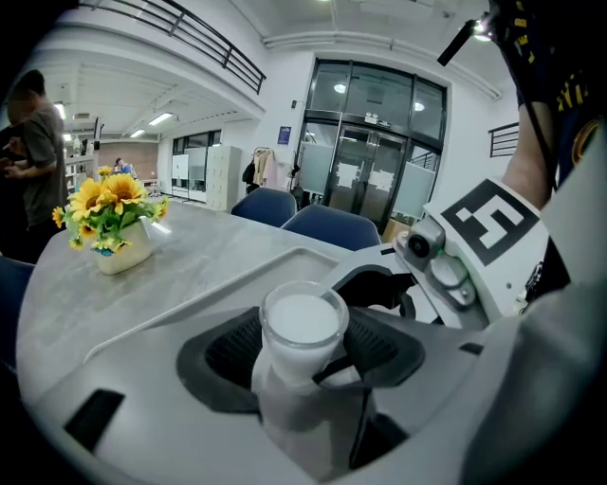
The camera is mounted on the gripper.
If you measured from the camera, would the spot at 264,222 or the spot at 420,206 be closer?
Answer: the spot at 264,222
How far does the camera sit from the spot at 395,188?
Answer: approx. 3.09 m
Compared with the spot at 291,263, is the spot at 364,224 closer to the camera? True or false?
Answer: false
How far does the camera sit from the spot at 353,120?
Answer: approx. 2.74 m
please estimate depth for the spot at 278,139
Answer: approx. 3.11 m
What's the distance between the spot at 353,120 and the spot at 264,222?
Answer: approx. 3.65 m
